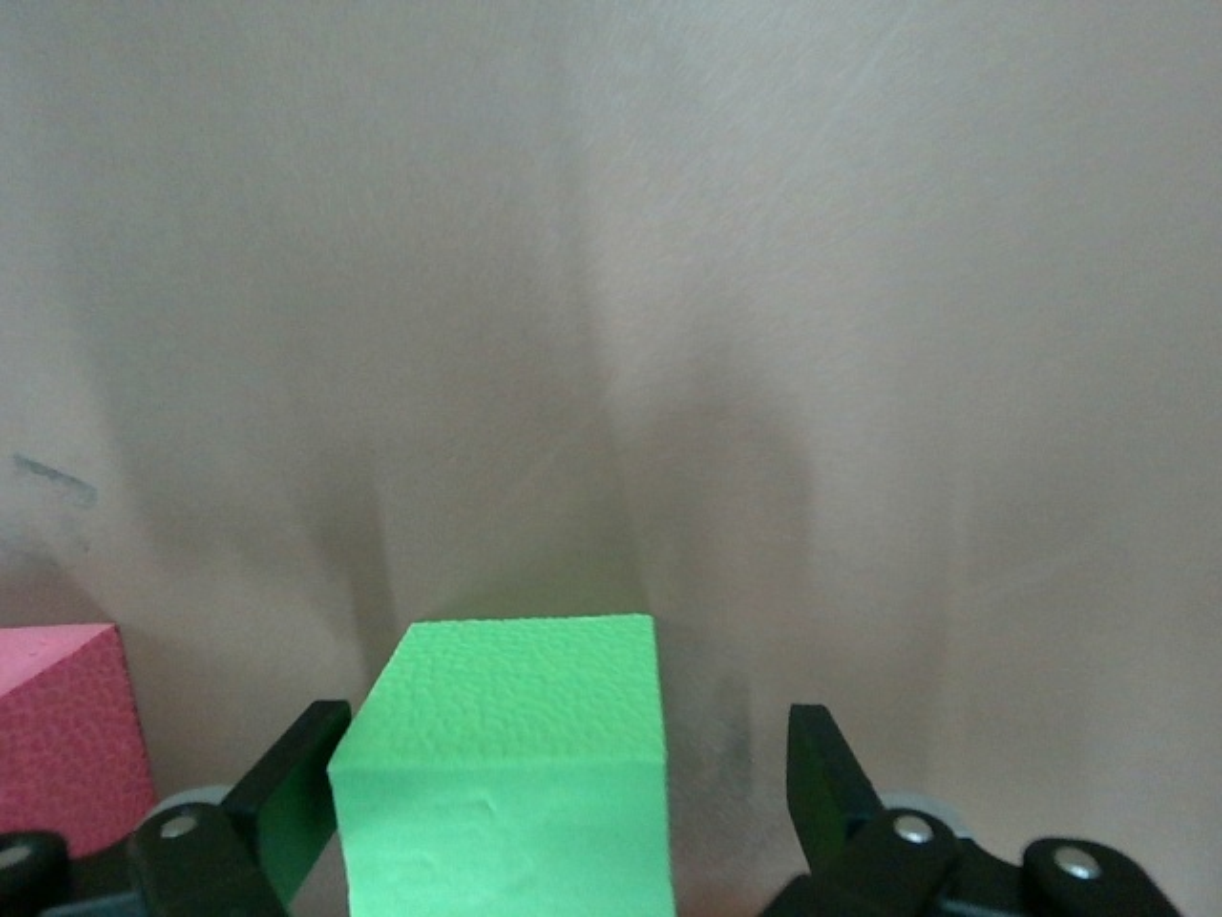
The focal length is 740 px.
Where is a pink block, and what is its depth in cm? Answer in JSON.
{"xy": [73, 759], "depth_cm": 16.6}
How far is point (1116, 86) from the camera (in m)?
0.16
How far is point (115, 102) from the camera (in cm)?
15.7
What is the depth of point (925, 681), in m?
0.19
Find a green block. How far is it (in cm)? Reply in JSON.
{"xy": [499, 768], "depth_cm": 12.4}
